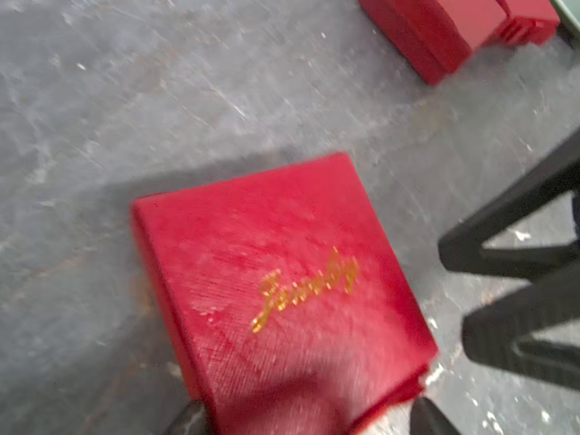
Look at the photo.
Query: Which is farther out, the spot at pixel 517,273 or the spot at pixel 548,300? Answer in a sentence.
Result: My answer is the spot at pixel 517,273.
Query: How far away from the viewer does the spot at pixel 239,135 sit? Answer in a sentence.
Result: That's 17.0 cm.
Query: Measure how far the spot at pixel 340,319 and the spot at pixel 548,300 are from each other. Tell me briefly.
Result: 6.1 cm
Query: Is the spot at pixel 157,91 more remote from the camera than the spot at pixel 209,232?
Result: yes
Query: What is the distance between the camera and the spot at pixel 340,319? Tell me briefly.
Result: Around 11.7 cm.
Query: Quick one: depth of the spot at pixel 97,166? Tell me briefly.
Result: Roughly 14.0 cm.
